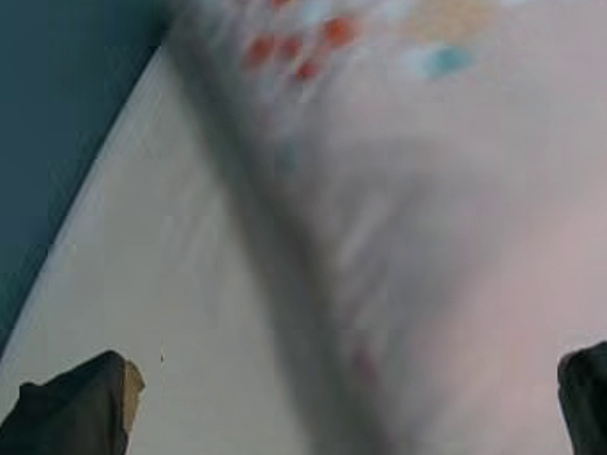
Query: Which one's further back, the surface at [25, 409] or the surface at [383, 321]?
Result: The surface at [383, 321], it's more distant.
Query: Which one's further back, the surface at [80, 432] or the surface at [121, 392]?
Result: The surface at [121, 392], it's more distant.
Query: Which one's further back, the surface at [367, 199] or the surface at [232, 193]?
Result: The surface at [232, 193], it's more distant.
